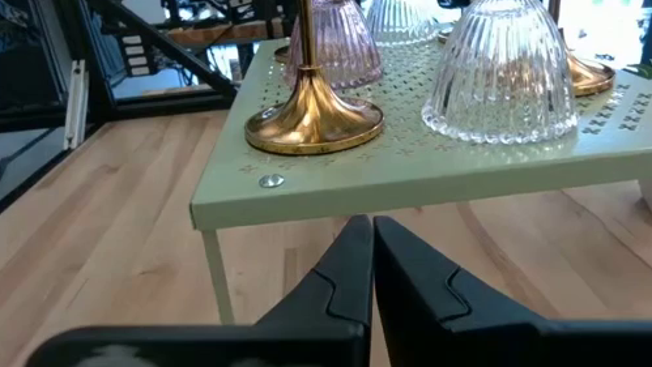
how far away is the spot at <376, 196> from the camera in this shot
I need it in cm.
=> 15.5 cm.
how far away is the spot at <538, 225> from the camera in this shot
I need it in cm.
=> 36.7 cm.
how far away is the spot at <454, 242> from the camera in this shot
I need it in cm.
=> 36.0 cm.
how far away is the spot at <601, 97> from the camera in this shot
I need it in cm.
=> 20.6 cm.
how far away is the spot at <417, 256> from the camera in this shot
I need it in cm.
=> 8.1 cm.
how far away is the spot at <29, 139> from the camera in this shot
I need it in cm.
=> 70.4 cm.
